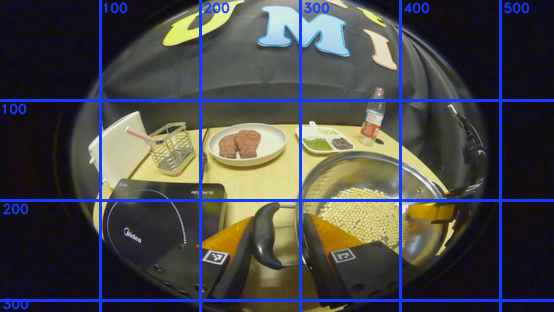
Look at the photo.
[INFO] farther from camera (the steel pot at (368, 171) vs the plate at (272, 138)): plate
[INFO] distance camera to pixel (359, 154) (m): 0.214
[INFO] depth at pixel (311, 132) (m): 0.445
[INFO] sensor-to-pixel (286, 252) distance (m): 0.155
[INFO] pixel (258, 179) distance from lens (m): 0.288
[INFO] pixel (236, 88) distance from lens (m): 0.427
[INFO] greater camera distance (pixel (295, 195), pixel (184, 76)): pixel (184, 76)
